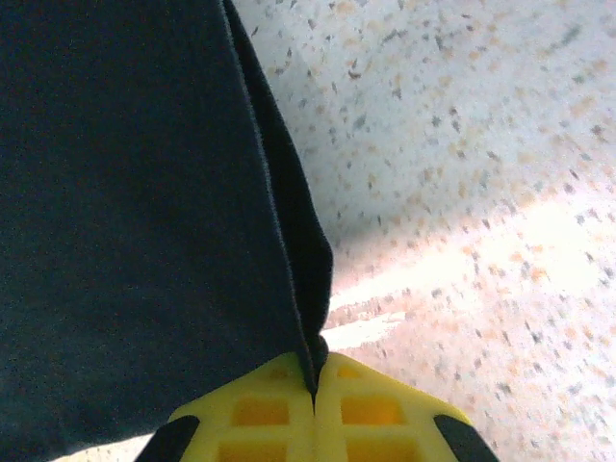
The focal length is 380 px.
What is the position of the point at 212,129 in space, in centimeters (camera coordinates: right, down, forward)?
(-2.9, -3.1, 11.1)

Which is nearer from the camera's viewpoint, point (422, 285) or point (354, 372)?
point (354, 372)

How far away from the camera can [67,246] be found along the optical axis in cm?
13.9

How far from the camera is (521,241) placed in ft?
0.35

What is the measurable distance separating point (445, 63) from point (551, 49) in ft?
0.08

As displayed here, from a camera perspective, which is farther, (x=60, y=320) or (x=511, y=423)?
(x=60, y=320)

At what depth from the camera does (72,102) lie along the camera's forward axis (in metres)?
0.12

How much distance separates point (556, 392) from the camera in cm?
12.4

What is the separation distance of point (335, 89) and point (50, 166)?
0.10 m

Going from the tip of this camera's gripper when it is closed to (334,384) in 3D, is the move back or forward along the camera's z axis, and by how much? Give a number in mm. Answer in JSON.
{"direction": "back", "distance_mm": 19}

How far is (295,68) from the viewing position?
0.10 meters

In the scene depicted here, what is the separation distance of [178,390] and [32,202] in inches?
3.61

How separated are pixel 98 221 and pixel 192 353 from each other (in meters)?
0.06

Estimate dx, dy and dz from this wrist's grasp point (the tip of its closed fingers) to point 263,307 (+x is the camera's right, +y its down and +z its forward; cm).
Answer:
(-1.7, -1.0, 3.7)

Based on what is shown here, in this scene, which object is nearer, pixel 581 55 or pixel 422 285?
pixel 581 55

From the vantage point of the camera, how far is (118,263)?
13.8 centimetres

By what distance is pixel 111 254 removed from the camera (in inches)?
5.39

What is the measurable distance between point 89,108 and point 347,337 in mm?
113

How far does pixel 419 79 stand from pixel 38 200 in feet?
0.43

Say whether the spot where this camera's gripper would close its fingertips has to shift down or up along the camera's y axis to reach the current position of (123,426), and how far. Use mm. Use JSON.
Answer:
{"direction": "down", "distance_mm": 56}

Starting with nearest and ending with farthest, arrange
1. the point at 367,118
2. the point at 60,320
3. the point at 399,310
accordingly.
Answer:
the point at 367,118 → the point at 399,310 → the point at 60,320

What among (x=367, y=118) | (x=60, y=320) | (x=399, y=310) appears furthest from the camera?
(x=60, y=320)

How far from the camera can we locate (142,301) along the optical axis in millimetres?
143

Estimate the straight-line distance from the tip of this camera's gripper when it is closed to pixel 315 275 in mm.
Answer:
39

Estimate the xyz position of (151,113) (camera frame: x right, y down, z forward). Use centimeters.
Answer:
(-4.8, -3.7, 11.3)

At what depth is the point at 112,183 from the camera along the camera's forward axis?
0.12 metres

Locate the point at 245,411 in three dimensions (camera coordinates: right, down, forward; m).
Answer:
(-0.012, 0.033, 0.070)
